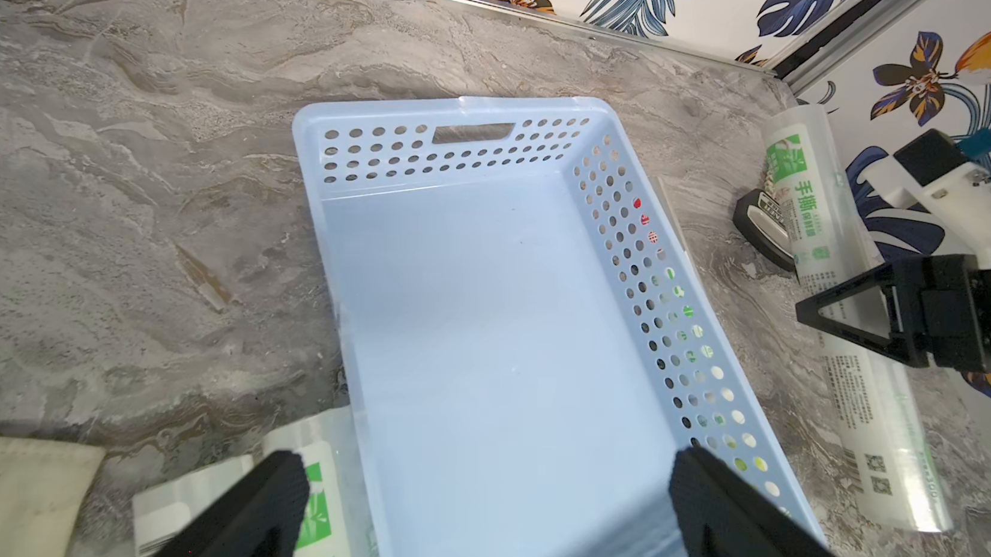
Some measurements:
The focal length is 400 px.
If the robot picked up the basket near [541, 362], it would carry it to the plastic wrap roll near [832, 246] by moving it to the right in the frame.
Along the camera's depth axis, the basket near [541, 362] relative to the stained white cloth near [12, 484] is farther.
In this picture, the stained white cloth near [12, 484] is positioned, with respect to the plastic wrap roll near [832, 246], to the left.
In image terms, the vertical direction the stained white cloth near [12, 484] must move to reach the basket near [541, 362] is up.
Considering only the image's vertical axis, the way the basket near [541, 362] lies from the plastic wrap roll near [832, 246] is down.
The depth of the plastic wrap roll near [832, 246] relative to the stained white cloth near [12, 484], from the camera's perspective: farther.
